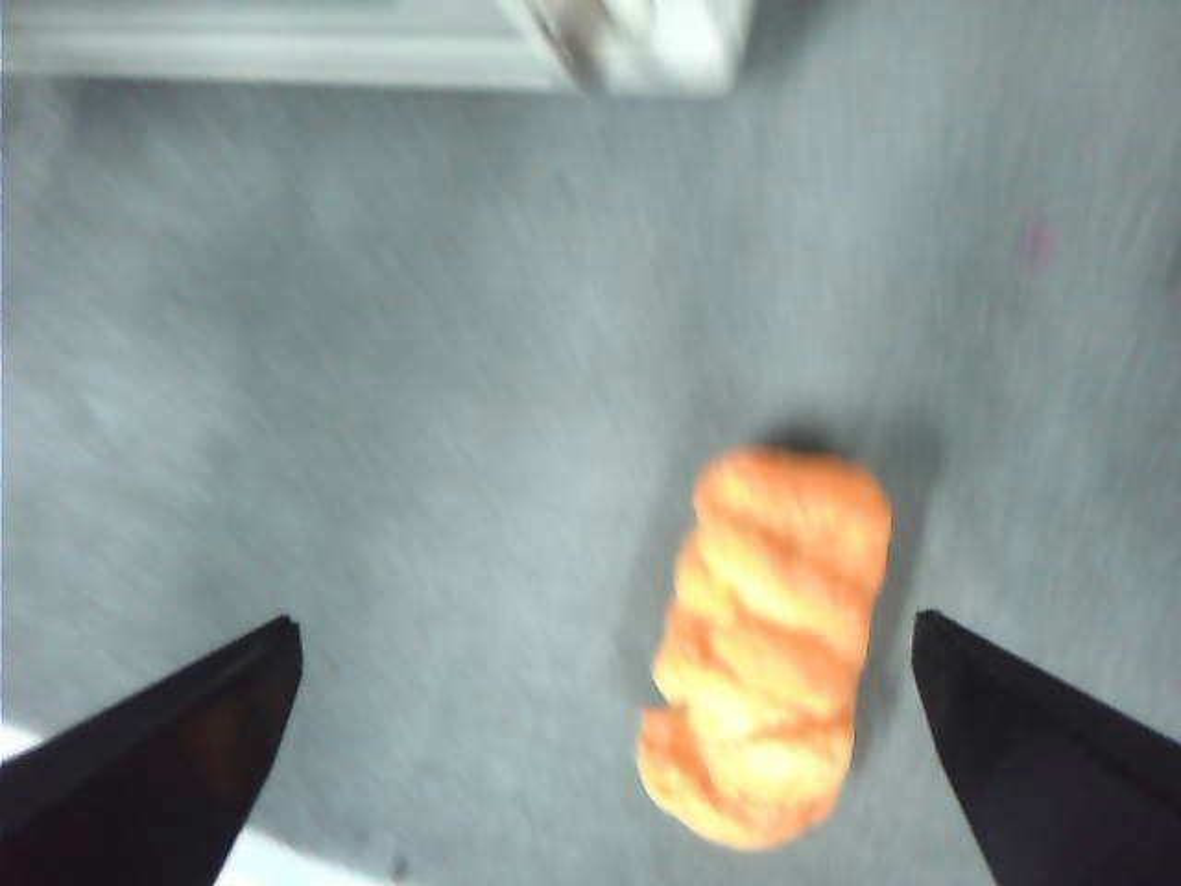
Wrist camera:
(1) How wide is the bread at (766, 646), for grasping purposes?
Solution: 0.057 m
